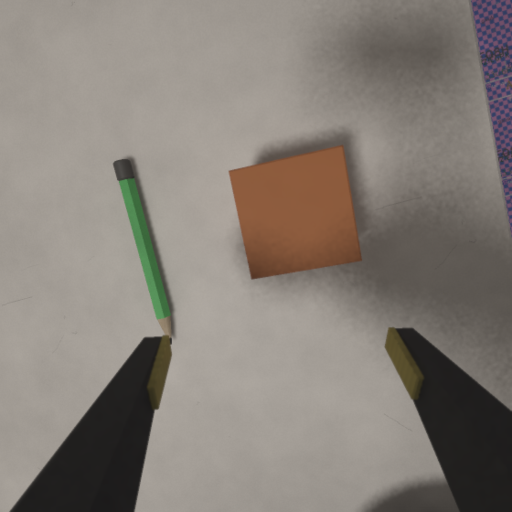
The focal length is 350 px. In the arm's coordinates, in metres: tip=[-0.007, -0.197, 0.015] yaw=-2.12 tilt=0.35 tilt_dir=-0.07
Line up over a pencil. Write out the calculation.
Pencil: pixel (144, 243)
Going straight down, the gripper lands at: (289, 282)
Offset right in the picture: about -0.082 m
Offset up in the picture: about 0.023 m
Picture right, in the arm's axes = (cos(yaw), sin(yaw)) = (cos(-2.12), sin(-2.12)) = (-0.522, -0.853)
Picture up, in the arm's axes = (-sin(yaw), cos(yaw)) = (0.853, -0.522)
Move = offset right * picture right + offset up * picture up = -0.082 * (-0.522, -0.853) + 0.023 * (0.853, -0.522) = (0.062, 0.058) m
Goal = tip + move = (-0.007, -0.197) + (0.062, 0.058) = (0.055, -0.139) m
Distance to move = sqrt(0.062^2 + 0.058^2) = 0.085 m
Lined up before moving (within 0.02 m)? 0.085 >= 0.02, so no
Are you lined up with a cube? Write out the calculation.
Cube: pixel (296, 213)
Going straight down, the gripper lands at: (289, 282)
Offset right in the picture: about 0.005 m
Offset up in the picture: about 0.042 m
Picture right, in the arm's axes = (cos(yaw), sin(yaw)) = (cos(-2.12), sin(-2.12)) = (-0.522, -0.853)
Picture up, in the arm's axes = (-sin(yaw), cos(yaw)) = (0.853, -0.522)
Move = offset right * picture right + offset up * picture up = 0.005 * (-0.522, -0.853) + 0.042 * (0.853, -0.522) = (0.033, -0.026) m
Goal = tip + move = (-0.007, -0.197) + (0.033, -0.026) = (0.026, -0.223) m
Distance to move = sqrt(0.033^2 + (-0.026)^2) = 0.042 m
Lined up (within 0.02 m)? 0.042 >= 0.02, so no
